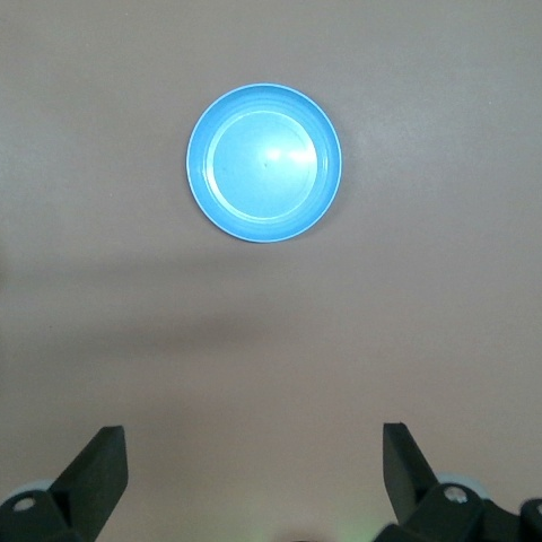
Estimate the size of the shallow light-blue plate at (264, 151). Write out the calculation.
Physical size ≈ 19.8 cm
Edges: (264, 84), (264, 242)
Size in the image = 242 - 84 = 158 px
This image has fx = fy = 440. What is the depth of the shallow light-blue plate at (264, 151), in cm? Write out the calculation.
Depth = focal length · physical size / size in the image = 440 · 19.8 / 158 = 55.1 cm
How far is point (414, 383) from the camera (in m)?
0.628
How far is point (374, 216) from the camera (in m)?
0.587
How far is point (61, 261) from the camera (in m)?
0.602
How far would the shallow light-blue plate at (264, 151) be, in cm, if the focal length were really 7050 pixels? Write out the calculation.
Depth = focal length · physical size / size in the image = 7050 · 19.8 / 158 = 883.5 cm
